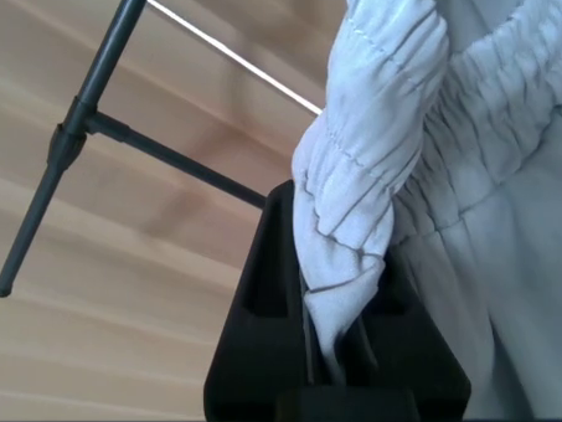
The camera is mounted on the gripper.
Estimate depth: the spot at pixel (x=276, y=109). The camera is 786 mm from the spot at pixel (x=276, y=109).
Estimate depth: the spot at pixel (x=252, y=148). The camera is 850 mm from the spot at pixel (x=252, y=148).
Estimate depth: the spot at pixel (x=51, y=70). The camera is 664 mm from the spot at pixel (x=51, y=70).
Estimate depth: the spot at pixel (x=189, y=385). The camera is 1155 mm from the spot at pixel (x=189, y=385).
